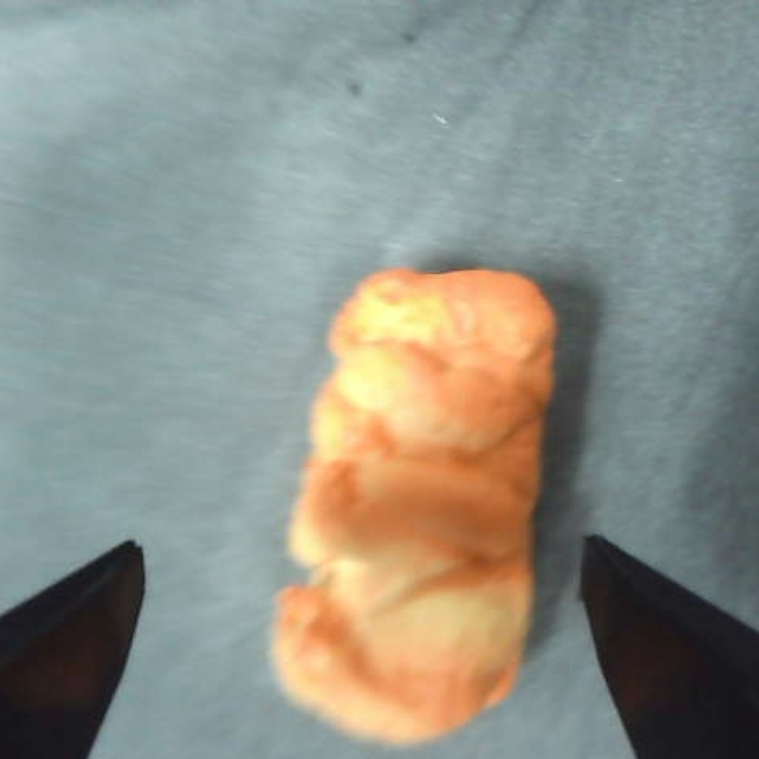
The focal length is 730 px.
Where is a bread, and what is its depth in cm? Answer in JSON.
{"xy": [420, 495], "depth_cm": 16.5}
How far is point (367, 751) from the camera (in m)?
0.19
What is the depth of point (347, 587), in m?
0.16
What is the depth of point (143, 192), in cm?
24.4
